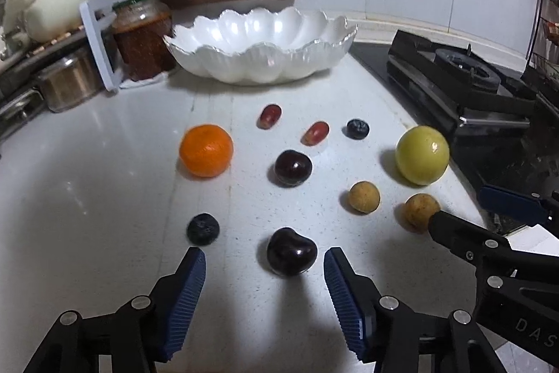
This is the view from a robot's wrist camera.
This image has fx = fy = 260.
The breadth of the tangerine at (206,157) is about 4.3 centimeters.
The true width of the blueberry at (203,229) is 2.4 centimeters.
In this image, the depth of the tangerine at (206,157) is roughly 19.6 centimeters.
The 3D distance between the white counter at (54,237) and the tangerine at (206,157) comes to 16.5 centimeters.
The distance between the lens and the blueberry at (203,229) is 16.8 centimeters.
